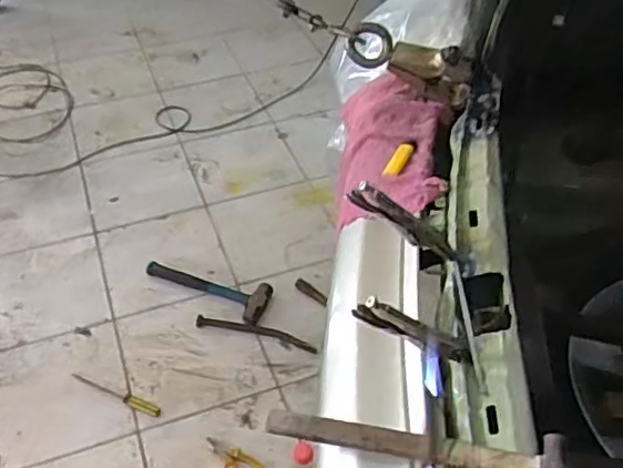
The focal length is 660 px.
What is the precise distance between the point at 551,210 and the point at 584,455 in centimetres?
50.6

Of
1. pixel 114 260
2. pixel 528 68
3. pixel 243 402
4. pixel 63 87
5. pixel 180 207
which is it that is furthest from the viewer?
pixel 63 87

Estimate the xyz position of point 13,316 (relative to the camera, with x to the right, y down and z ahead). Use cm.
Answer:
(-72.2, 20.0, 157.7)

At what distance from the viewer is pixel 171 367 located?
58.60 inches

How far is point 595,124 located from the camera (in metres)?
1.307

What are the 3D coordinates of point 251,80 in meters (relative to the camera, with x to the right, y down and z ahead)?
(-0.221, -0.561, 2.393)

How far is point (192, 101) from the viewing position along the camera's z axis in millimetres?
2207

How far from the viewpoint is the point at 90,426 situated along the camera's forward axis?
1.366 metres

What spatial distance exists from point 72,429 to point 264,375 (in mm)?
420

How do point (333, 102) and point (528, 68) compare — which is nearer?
point (528, 68)

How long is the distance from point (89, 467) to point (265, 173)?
976mm

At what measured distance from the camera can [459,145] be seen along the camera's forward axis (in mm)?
983

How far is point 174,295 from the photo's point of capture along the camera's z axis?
162.7cm

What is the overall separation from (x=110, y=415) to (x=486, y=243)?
946mm

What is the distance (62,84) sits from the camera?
2.273 m

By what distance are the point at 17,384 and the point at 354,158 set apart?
922mm

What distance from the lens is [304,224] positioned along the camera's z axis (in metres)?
1.820

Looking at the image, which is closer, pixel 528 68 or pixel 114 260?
pixel 528 68

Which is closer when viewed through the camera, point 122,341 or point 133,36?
point 122,341

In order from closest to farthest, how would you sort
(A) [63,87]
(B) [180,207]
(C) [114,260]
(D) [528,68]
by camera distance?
(D) [528,68]
(C) [114,260]
(B) [180,207]
(A) [63,87]

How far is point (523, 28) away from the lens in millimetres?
1180

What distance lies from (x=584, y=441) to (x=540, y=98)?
28.03 inches

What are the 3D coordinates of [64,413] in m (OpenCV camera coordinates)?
(-0.525, 0.381, 1.392)
